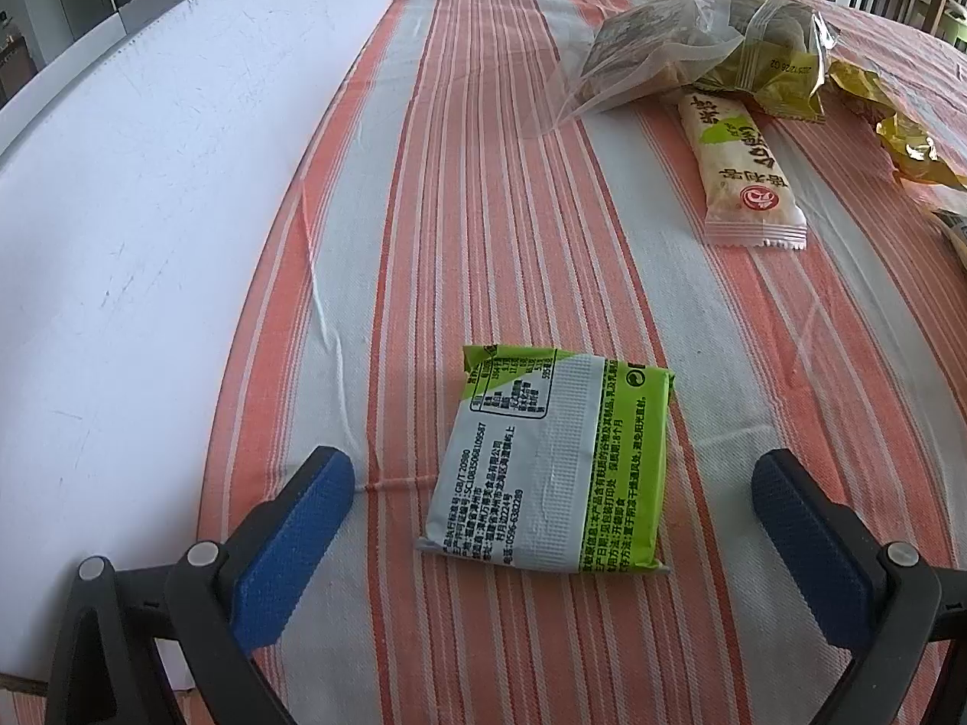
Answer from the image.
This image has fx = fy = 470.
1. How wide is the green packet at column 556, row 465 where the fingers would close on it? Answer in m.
about 0.048 m
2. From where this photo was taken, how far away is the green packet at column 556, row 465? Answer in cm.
about 9.6 cm
